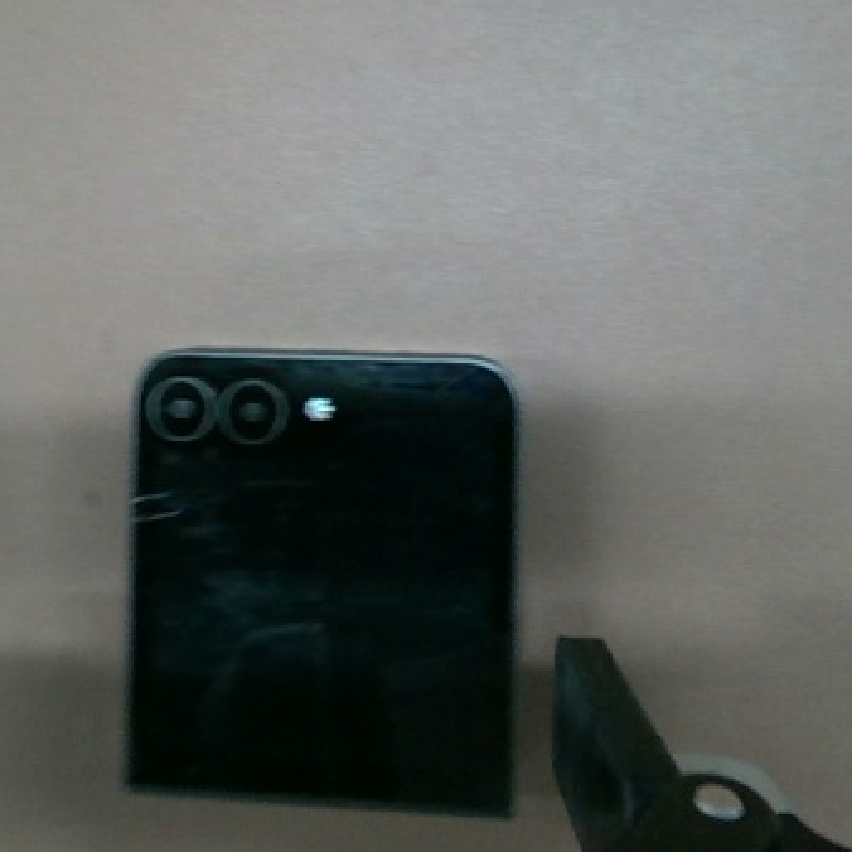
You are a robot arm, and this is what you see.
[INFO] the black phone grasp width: 69 mm
